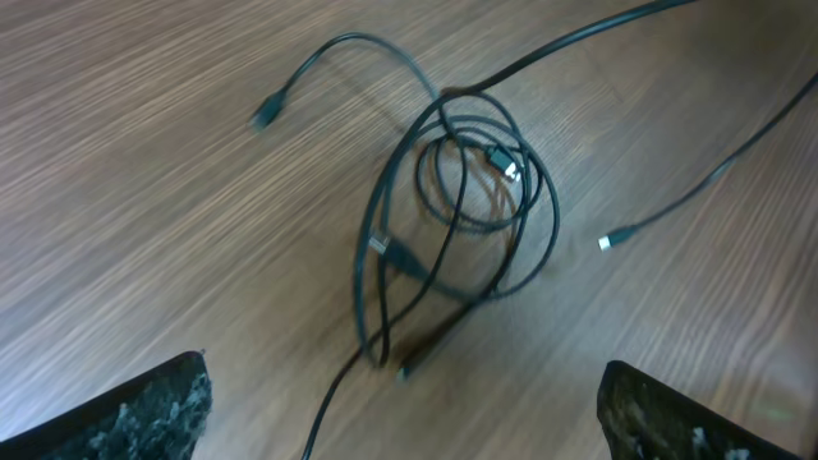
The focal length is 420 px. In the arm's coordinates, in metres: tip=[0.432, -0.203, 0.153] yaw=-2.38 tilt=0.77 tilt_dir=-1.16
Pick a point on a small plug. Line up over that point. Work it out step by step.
Small plug: pixel (271, 107)
Going straight down, the gripper lands at: (320, 353)
Gap right in the image ≈ -0.041 m
Gap up in the image ≈ 0.150 m
Image right, in the arm's axes = (cos(yaw), sin(yaw)) = (cos(-2.38), sin(-2.38)) = (-0.724, -0.690)
Image up, in the arm's axes = (-sin(yaw), cos(yaw)) = (0.690, -0.724)
Move = gap right * image right + gap up * image up = -0.041 * (-0.724, -0.690) + 0.150 * (0.690, -0.724) = (0.133, -0.080) m
Target = tip + move = (0.432, -0.203) + (0.133, -0.080) = (0.565, -0.283) m
Distance to move = sqrt(0.133^2 + (-0.080)^2) = 0.155 m
Already lined up (within 0.02 m)? 0.155 >= 0.02, so no
